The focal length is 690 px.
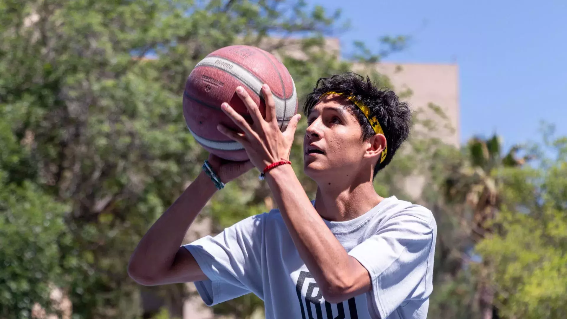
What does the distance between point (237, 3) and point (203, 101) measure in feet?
39.2

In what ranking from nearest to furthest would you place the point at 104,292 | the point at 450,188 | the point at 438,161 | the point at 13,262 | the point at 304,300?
the point at 304,300 → the point at 13,262 → the point at 104,292 → the point at 438,161 → the point at 450,188

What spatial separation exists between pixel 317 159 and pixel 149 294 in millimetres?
23194

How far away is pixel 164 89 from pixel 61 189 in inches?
117

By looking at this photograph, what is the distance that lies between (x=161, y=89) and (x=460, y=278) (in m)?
17.7

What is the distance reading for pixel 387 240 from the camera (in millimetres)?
2750

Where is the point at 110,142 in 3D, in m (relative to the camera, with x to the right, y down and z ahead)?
(-3.18, -0.32, 12.69)

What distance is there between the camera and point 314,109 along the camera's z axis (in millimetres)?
3148

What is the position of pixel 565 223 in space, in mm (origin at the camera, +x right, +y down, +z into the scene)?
(6605, 1503, 16109)

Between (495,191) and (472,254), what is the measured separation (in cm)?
334

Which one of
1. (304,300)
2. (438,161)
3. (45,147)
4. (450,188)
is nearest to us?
(304,300)

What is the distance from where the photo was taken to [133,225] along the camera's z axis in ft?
49.6

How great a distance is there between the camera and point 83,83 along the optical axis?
12.6 m

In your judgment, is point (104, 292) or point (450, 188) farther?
point (450, 188)

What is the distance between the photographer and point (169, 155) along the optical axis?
44.1ft

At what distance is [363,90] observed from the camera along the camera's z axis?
10.4ft

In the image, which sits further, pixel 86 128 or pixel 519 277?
pixel 519 277

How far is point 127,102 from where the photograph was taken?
12.2 meters

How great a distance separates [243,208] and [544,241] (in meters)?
7.88

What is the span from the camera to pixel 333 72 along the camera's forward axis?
14656 millimetres

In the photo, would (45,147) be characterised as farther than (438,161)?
No

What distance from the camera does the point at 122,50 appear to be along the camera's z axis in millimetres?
12992

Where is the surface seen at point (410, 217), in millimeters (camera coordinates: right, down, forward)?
(524, 240, 2850)
